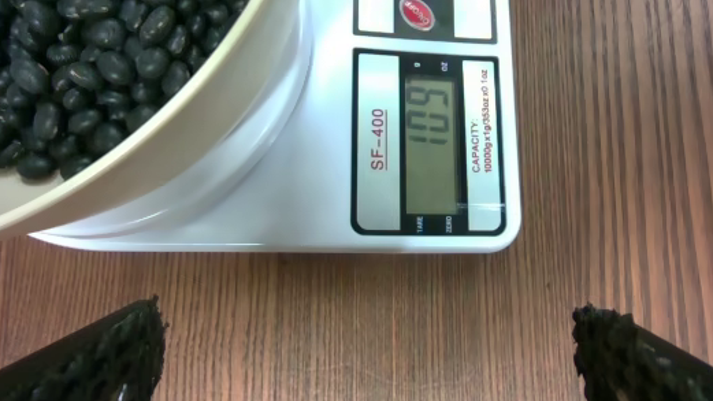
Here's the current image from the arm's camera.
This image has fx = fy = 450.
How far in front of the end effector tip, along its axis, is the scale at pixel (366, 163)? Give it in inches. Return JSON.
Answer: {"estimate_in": 2.8}
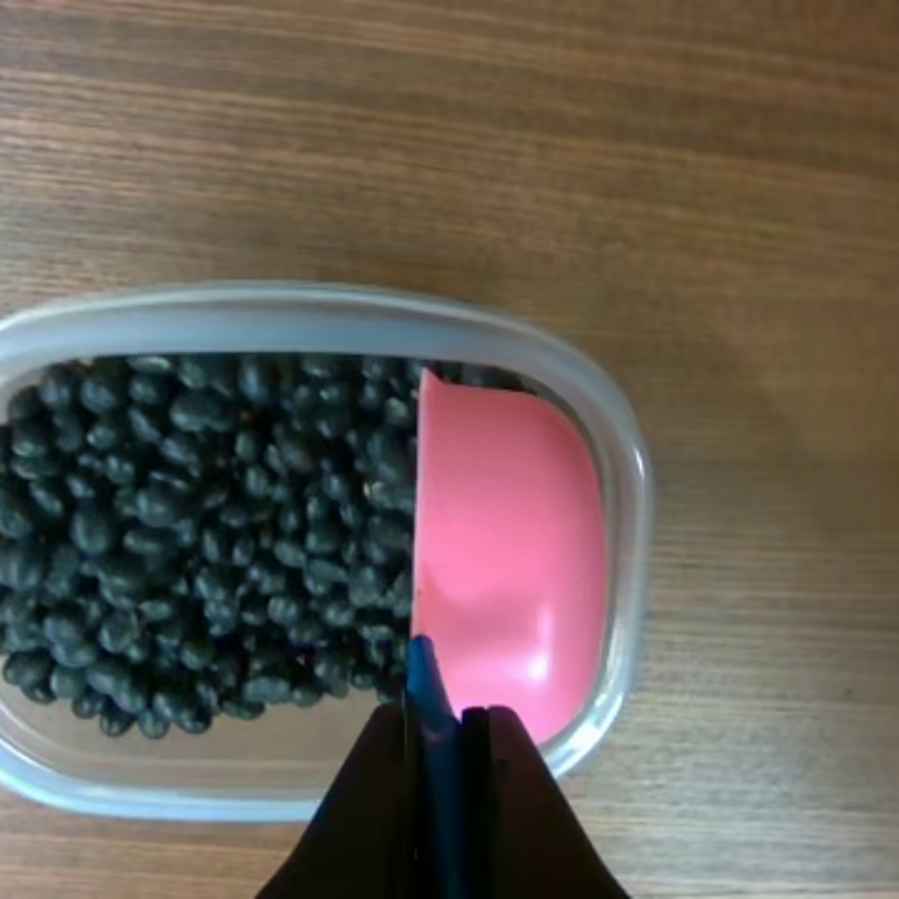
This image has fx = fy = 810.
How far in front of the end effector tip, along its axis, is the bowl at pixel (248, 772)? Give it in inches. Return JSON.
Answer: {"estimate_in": 2.9}
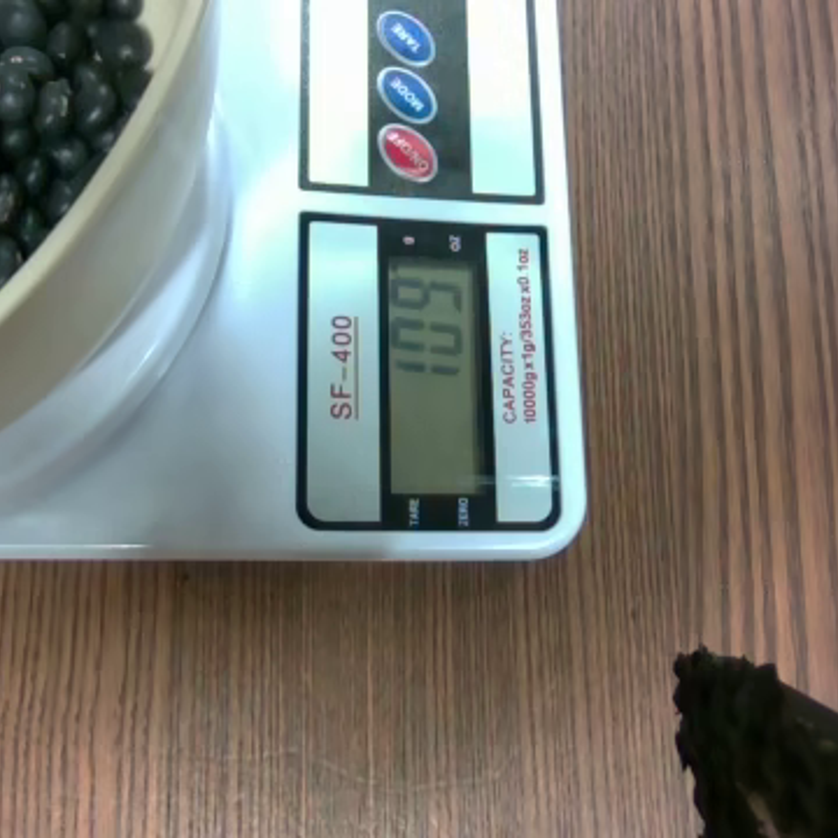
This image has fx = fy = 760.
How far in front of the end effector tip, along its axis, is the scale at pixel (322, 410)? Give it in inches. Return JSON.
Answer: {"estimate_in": 2.8}
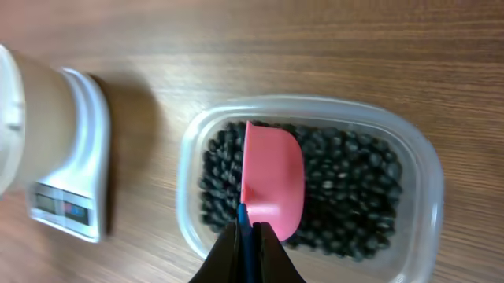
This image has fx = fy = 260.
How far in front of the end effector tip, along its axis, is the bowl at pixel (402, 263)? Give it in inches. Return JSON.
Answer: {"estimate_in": 1.2}
